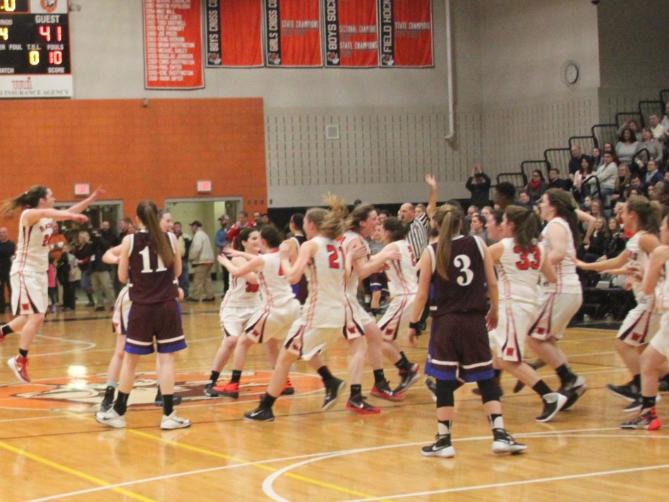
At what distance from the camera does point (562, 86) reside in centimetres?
2415

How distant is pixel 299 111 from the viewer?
25254 mm

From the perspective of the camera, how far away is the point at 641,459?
6.77 metres

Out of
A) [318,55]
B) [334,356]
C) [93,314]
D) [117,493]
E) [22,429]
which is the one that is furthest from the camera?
[318,55]

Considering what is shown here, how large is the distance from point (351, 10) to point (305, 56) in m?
1.62

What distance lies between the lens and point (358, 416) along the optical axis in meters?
8.71

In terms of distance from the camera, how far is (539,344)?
8.88 meters

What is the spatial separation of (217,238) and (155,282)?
50.4 ft

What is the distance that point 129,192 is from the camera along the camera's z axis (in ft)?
78.5

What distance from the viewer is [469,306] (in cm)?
702

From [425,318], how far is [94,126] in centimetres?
1091

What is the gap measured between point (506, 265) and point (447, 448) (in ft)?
6.70

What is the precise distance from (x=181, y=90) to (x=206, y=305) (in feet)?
17.1

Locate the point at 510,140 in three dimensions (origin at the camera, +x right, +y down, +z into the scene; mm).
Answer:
(4268, -2669, 25949)

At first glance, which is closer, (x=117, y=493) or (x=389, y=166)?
(x=117, y=493)

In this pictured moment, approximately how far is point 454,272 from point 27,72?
17.8 metres

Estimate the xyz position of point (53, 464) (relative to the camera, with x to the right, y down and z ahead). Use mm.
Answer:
(-1856, 1411, 7098)

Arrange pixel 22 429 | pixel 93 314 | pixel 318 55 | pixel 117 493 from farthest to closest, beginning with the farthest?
pixel 318 55, pixel 93 314, pixel 22 429, pixel 117 493

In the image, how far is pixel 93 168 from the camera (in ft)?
77.6

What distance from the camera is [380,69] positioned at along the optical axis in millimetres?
25979

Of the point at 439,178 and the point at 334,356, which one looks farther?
the point at 439,178

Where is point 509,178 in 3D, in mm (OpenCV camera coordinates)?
(4209, -1751, 25793)
